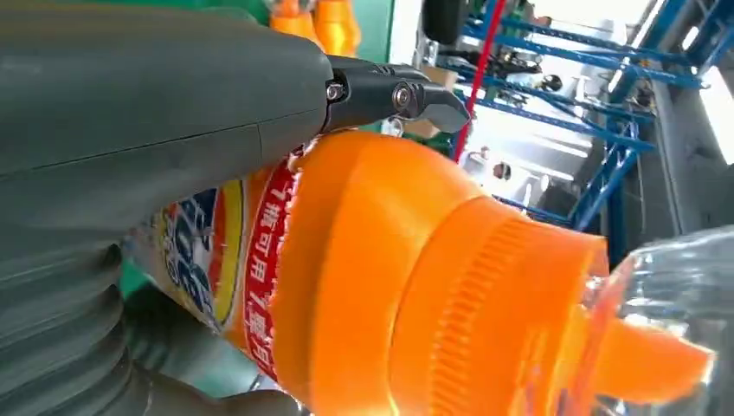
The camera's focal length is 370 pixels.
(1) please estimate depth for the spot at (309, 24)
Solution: 43.2 cm
